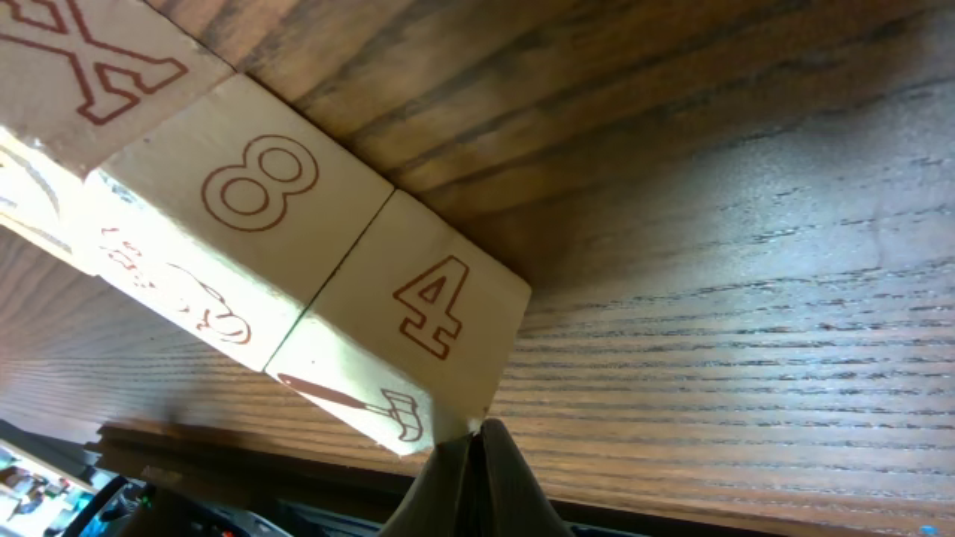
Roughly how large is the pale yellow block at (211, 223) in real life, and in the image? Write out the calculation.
Actual size ≈ 4.1 cm
Endpoints: (150, 306), (294, 112)
Size in the image = √((294 − 150)² + (306 − 112)²) = 242 px
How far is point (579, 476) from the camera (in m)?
0.141
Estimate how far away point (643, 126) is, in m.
0.062
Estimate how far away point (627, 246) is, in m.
0.077
